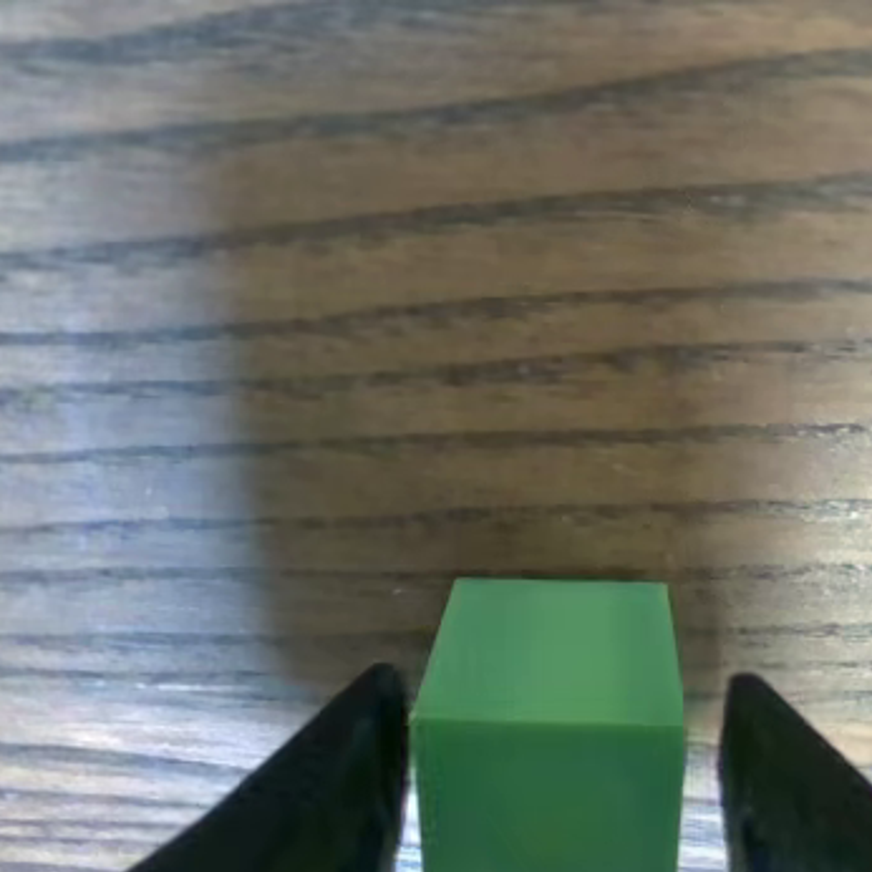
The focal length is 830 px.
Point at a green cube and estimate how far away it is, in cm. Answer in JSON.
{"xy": [548, 719], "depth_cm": 7.8}
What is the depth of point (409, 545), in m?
0.104
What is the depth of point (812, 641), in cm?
10.7
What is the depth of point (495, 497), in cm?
10.2
